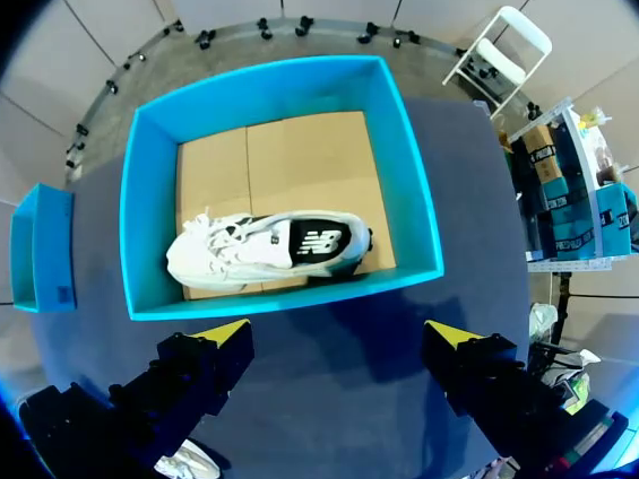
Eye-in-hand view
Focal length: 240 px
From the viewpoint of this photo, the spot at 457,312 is 14.0 in away.
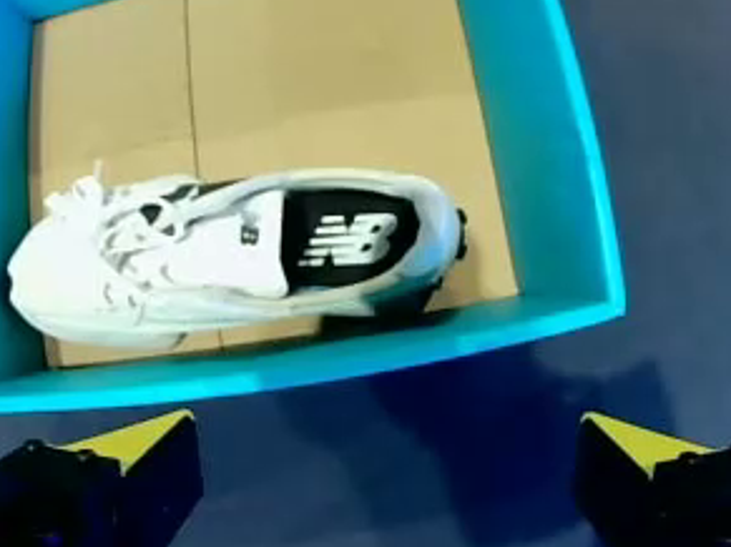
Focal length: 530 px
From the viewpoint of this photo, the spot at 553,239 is 11.5 in away.
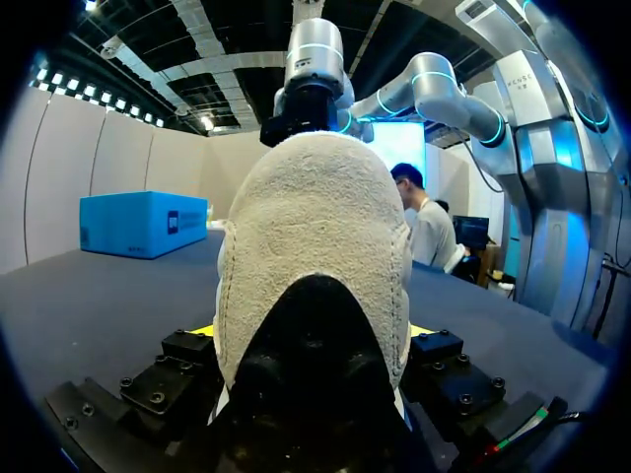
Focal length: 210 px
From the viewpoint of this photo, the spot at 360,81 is 126.4 in away.
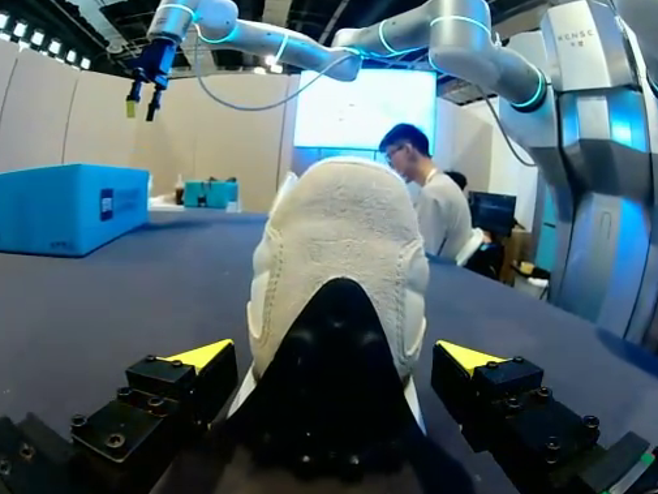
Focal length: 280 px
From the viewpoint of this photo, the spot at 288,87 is 81.7 in away.
